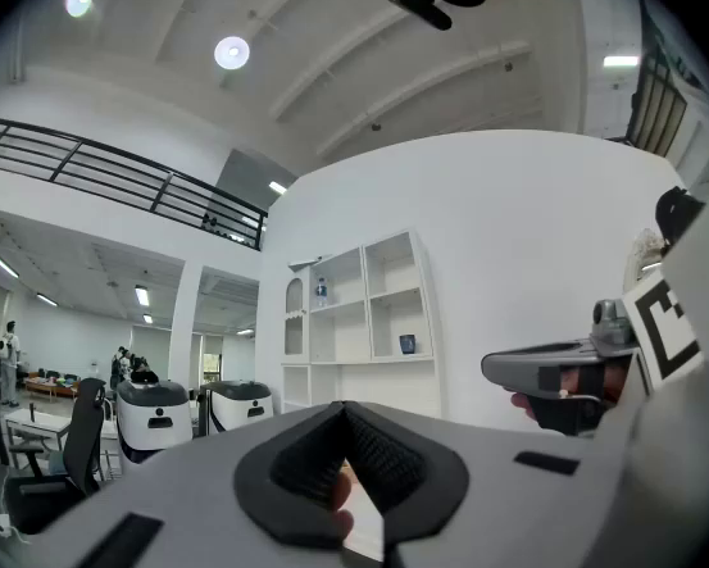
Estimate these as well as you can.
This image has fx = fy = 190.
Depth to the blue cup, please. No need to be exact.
about 0.9 m
